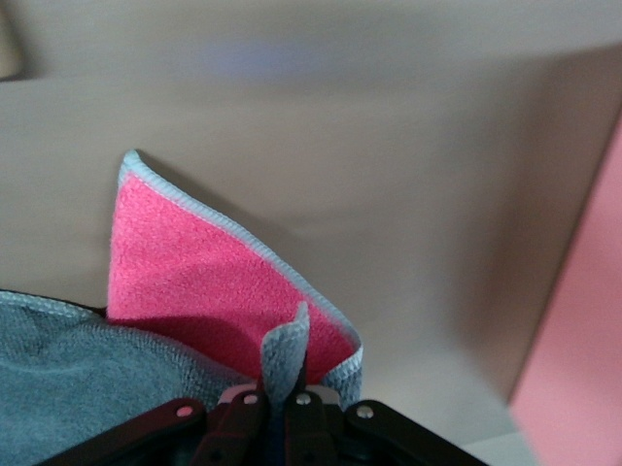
From where the picture was taken, the bin near (573, 358) is about 233 millimetres away.
From where the picture was taken, the cloth near (223, 282) is about 168 millimetres away.
From where the picture was taken, the point at (41, 142) is about 146 millimetres away.
From where the picture was taken, the point at (362, 223) is about 195 millimetres away.
